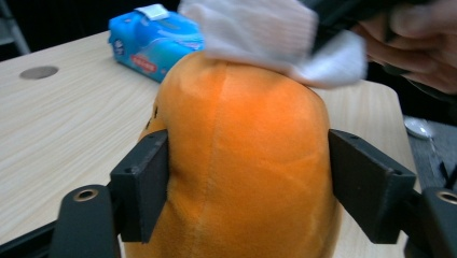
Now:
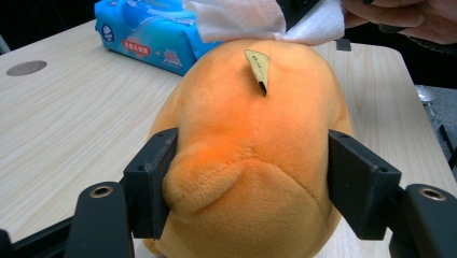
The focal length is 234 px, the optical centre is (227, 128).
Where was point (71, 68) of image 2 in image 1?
[81, 76]
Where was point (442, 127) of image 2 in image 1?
[442, 164]
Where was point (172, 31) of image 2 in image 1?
[179, 54]
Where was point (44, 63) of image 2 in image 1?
[56, 69]
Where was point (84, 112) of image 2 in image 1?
[86, 121]
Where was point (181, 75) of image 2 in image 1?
hidden
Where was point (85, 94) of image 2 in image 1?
[90, 103]
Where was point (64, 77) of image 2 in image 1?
[72, 85]
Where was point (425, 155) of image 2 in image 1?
hidden
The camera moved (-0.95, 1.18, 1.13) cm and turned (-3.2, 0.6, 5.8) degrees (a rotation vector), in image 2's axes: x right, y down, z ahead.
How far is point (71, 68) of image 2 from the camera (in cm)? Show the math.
In image 1: (81, 76)
Lens distortion: small
Corrected for the turn = (81, 76) rotated by (3.2, -0.6, -5.8) degrees = (70, 77)
Disparity in y = 77 - 68 = 9 px, too small to triangulate
Depth ~ 33.3 cm
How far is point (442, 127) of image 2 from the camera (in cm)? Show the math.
In image 1: (442, 164)
Lens distortion: small
Corrected for the turn = (442, 164) rotated by (3.2, -0.6, -5.8) degrees = (438, 129)
Disparity in x = 438 - 442 = -4 px, too small to triangulate
Depth ~ 116.1 cm
